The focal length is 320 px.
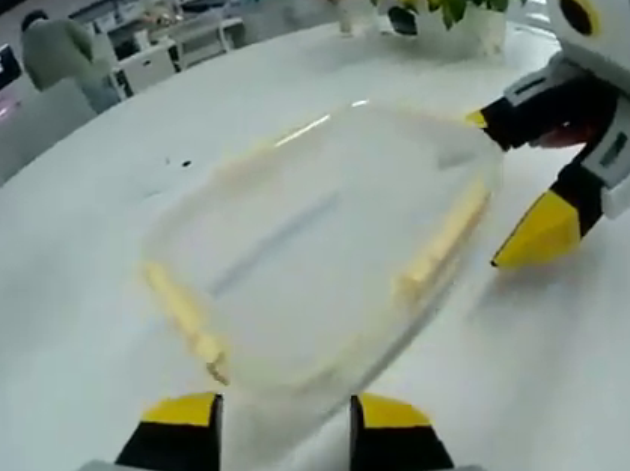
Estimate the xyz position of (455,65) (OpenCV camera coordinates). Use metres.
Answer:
(0.261, -0.308, 0.477)

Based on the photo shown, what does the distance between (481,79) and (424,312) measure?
1.463 feet

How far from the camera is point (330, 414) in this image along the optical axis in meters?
0.13

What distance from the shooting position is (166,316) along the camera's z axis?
18.7 cm

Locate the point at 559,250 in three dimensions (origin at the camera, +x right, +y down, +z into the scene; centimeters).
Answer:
(11.6, 0.5, 11.7)

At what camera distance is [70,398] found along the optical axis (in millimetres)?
144

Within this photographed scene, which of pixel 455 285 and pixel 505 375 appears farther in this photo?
pixel 455 285

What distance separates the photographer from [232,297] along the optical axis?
0.19m

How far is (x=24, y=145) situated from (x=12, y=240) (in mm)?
748

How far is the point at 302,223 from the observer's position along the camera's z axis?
226 mm

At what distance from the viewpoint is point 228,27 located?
2461 millimetres

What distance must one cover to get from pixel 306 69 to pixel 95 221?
439mm

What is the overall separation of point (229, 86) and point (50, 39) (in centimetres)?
203.9

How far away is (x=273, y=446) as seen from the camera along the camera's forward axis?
0.12 m

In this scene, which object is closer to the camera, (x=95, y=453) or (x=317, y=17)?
(x=95, y=453)

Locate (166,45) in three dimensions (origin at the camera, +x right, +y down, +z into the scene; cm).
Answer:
(-124.4, -168.2, 219.4)

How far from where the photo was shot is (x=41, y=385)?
15.0 cm

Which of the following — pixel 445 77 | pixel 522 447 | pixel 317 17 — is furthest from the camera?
pixel 317 17

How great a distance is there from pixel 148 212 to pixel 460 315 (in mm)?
275

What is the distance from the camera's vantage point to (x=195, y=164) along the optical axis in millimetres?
326

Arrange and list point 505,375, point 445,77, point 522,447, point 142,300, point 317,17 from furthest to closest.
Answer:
point 317,17
point 445,77
point 142,300
point 505,375
point 522,447

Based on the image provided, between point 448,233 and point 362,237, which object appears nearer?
point 448,233

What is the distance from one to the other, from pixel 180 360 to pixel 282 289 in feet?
0.25
